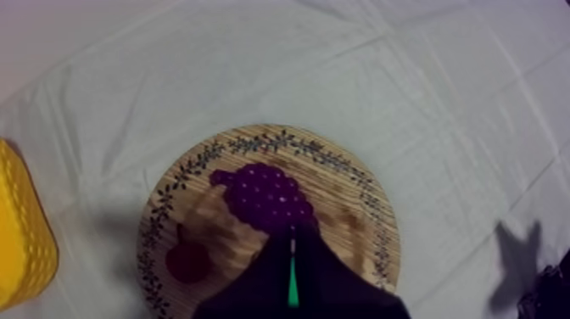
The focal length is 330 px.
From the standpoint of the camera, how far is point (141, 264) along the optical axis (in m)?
0.357

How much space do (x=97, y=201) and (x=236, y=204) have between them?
0.191 metres

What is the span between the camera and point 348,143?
430mm

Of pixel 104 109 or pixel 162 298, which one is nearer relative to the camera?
pixel 162 298

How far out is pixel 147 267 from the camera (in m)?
0.358

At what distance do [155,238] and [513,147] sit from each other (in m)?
0.573

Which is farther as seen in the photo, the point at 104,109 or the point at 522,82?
the point at 522,82

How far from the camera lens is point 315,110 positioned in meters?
0.434

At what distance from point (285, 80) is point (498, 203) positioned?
382mm

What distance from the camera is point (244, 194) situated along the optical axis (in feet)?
1.155

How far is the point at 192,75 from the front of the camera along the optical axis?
42.6 centimetres

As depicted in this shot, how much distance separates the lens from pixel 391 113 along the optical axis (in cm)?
44.8

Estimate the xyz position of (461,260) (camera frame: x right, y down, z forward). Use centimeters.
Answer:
(25.6, 14.4, 41.1)

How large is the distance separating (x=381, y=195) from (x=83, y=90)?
440 millimetres

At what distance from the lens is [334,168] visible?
40.9 cm

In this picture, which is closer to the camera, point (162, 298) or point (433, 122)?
point (162, 298)

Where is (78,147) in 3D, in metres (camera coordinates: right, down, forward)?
(-0.283, -0.020, 0.386)
